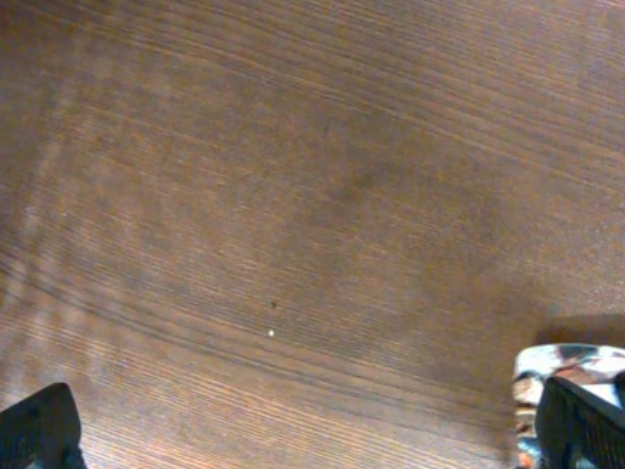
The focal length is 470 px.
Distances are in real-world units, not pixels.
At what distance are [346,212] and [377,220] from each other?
1.9 cm

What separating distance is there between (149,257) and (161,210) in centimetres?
2.9

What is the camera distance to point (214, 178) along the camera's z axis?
0.277 meters

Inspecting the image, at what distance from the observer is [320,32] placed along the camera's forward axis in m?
0.281

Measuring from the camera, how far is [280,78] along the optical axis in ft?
0.918

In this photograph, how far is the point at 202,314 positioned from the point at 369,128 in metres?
0.148

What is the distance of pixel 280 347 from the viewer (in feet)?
0.891

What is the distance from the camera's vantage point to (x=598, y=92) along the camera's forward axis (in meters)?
0.276

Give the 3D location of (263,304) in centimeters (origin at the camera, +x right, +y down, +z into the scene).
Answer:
(-2.9, 4.1, 27.3)

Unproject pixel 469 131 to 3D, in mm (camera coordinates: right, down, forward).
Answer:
(93, -61, 276)

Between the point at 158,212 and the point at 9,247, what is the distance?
9.3cm

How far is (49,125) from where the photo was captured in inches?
11.06

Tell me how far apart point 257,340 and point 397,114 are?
157mm

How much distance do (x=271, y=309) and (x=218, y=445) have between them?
0.086m

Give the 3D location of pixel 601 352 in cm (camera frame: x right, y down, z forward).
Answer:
(16.4, 6.7, 26.1)

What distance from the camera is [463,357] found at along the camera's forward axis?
26.9 centimetres

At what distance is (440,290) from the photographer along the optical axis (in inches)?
10.69

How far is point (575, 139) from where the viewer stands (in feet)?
0.900
